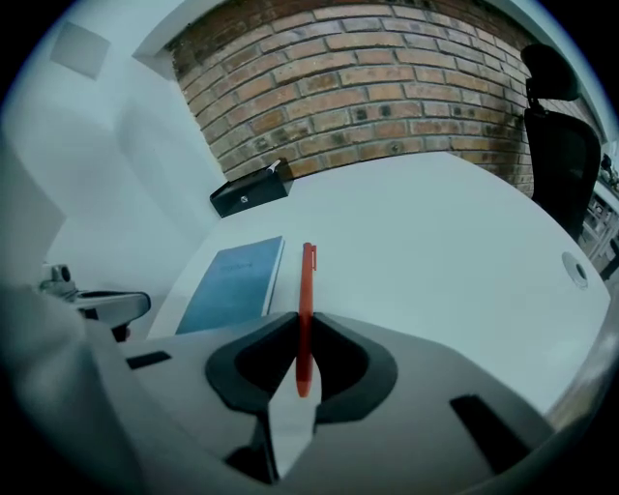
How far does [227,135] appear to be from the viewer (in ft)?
1.265

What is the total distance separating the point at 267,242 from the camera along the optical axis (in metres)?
0.233

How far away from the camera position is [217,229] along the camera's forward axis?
1.269 feet

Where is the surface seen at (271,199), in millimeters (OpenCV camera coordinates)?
(-105, -123, 391)

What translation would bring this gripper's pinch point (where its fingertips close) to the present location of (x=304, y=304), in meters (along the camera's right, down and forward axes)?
(0.003, 0.001, 0.018)

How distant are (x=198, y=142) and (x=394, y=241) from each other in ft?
2.033

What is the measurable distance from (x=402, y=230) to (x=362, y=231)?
5.5 centimetres

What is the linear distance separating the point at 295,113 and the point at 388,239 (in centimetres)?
44.2

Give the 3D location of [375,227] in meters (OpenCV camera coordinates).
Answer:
(0.095, -0.023, 0.196)

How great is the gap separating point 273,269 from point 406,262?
6.29 inches

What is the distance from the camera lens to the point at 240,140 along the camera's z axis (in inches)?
15.72

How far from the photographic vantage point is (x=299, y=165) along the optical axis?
457 mm

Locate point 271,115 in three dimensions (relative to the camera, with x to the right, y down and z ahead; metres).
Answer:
(-0.114, -0.389, 0.351)

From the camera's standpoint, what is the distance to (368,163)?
1.332 feet

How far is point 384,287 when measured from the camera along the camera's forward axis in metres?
0.132

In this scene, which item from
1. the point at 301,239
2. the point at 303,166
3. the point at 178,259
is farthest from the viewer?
the point at 303,166

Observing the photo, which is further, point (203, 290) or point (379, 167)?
point (379, 167)

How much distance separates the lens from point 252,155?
1.421 ft

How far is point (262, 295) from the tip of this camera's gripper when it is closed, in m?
0.070

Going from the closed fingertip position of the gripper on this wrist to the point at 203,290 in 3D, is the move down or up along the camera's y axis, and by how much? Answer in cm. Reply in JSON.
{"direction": "down", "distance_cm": 2.1}

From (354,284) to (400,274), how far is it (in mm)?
50

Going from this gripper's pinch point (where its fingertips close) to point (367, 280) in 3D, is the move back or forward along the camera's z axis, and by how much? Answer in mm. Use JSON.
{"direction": "forward", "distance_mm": 37}

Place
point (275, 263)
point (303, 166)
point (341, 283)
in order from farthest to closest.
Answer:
point (303, 166), point (275, 263), point (341, 283)

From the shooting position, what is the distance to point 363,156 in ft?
1.383

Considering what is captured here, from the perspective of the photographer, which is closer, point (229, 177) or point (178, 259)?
point (178, 259)
